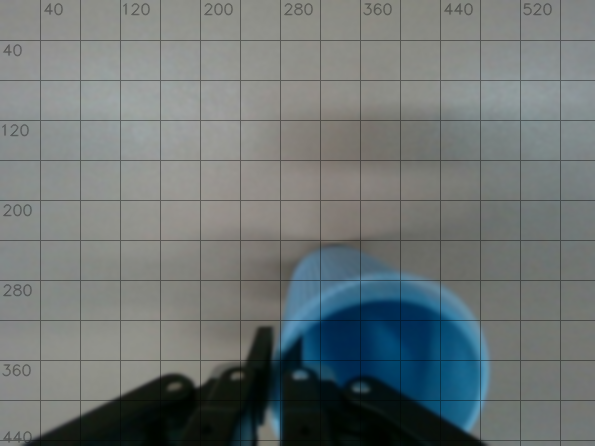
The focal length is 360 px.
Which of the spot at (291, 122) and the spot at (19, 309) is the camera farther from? I think the spot at (19, 309).
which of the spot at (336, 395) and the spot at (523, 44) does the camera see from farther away It's the spot at (523, 44).
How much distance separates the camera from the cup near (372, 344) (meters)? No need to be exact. 0.21 m.
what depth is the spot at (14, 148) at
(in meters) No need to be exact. The depth is 0.21 m.
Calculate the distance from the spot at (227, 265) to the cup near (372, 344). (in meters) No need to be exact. The distance is about 0.10 m.
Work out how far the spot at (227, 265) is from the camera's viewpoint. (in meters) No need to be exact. It's 0.23 m away.
